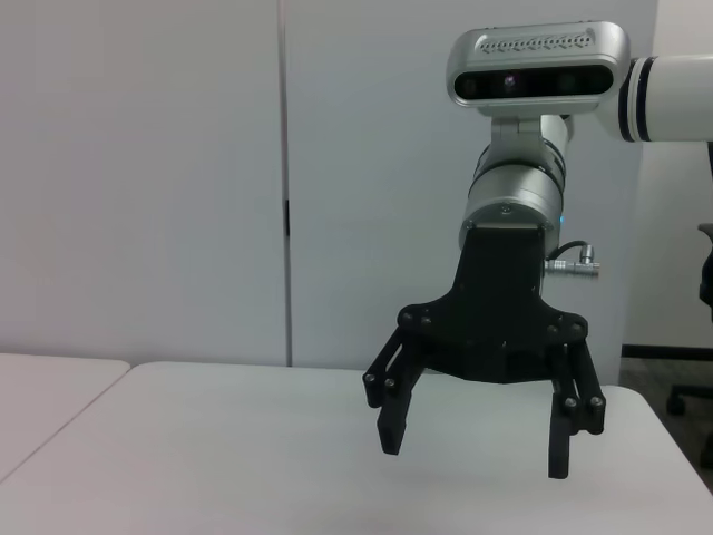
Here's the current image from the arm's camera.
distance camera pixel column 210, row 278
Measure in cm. roughly 81 centimeters
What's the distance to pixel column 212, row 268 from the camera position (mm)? roughly 808 millimeters
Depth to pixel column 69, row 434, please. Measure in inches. roughly 26 inches
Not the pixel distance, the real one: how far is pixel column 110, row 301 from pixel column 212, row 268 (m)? roughly 0.14 meters
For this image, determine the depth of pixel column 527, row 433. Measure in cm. roughly 66 centimeters
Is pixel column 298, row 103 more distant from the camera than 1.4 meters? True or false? false
